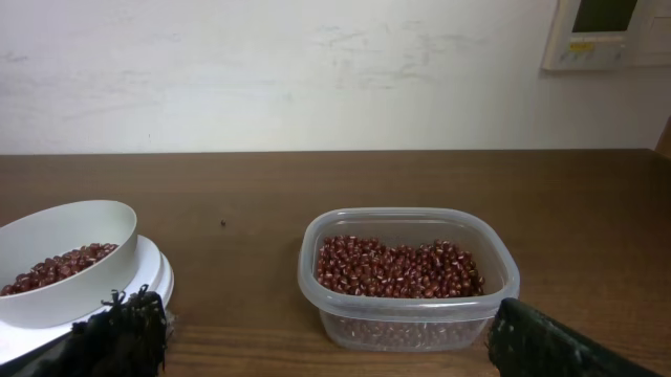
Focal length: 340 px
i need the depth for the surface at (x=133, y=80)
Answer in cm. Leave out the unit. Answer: 57.5
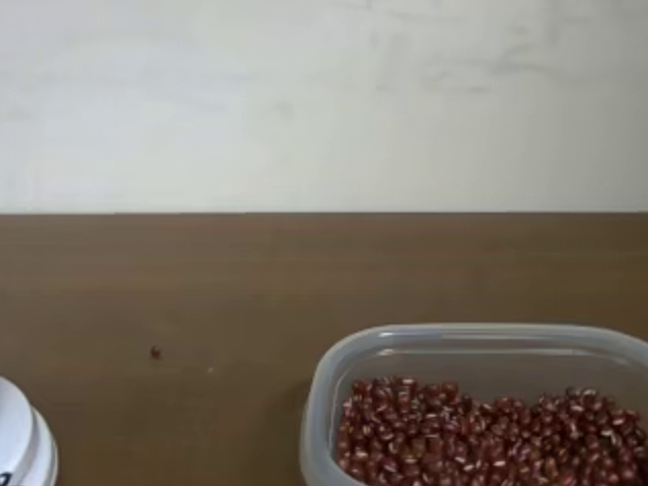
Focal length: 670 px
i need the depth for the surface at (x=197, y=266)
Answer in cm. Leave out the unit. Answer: 54.5
